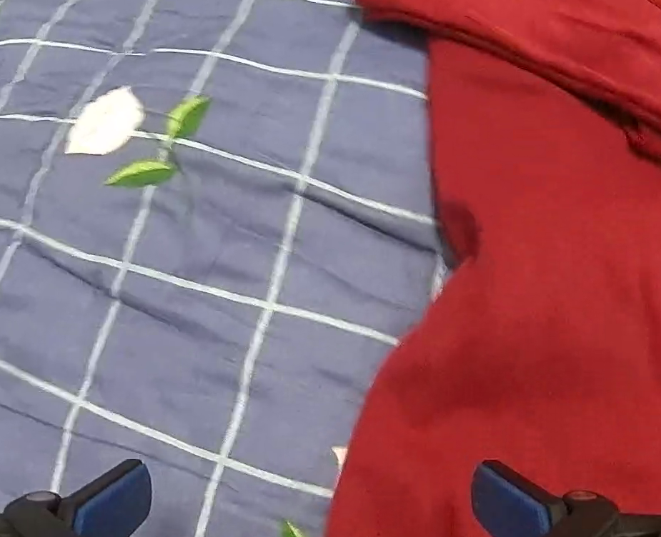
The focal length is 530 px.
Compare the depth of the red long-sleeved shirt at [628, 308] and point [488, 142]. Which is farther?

Point [488, 142].

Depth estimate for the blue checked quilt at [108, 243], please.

Around 23.9 cm.

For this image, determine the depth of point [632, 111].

Around 25.8 cm.

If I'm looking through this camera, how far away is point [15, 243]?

Around 24.0 cm.

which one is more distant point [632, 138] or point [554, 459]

Point [632, 138].

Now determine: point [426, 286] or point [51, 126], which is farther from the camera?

Point [51, 126].

